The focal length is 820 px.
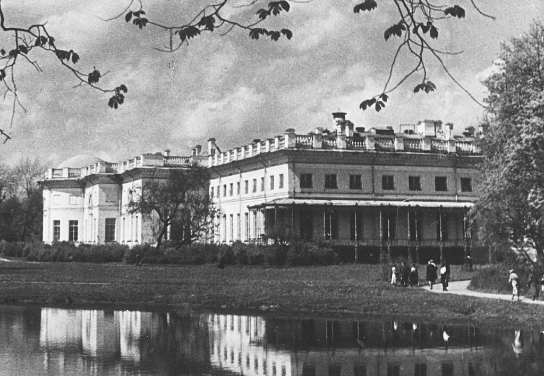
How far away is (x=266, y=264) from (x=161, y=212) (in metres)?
18.1

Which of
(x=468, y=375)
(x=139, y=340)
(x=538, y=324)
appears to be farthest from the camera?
(x=538, y=324)

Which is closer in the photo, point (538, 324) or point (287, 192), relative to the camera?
point (538, 324)

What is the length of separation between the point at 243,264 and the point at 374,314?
24.2 metres

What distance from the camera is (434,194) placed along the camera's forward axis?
5828 centimetres

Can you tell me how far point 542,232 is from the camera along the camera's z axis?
1198 inches

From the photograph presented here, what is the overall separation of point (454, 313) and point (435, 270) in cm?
993

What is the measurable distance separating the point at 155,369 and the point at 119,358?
1.68 meters

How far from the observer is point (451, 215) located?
57688 millimetres

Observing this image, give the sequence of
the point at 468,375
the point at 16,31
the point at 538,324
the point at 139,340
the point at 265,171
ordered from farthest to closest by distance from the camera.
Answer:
the point at 265,171 → the point at 538,324 → the point at 139,340 → the point at 468,375 → the point at 16,31

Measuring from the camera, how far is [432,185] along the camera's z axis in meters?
58.3

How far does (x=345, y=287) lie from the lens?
32.9 m

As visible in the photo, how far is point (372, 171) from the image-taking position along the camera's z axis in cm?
5728

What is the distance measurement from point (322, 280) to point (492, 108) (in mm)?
11020

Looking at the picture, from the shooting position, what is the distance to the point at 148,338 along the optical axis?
1975 cm

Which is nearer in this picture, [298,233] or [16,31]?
[16,31]

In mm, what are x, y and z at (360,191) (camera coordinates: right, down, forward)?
(6219, 241, 57031)

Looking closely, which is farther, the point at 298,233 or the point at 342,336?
the point at 298,233

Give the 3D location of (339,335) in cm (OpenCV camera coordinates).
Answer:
(172, 376, 2072)

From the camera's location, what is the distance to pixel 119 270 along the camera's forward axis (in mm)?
46969

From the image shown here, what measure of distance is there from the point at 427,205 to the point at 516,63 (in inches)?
959

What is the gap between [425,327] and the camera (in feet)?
74.5

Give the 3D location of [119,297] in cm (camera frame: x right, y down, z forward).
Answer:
(-571, 408, 3052)
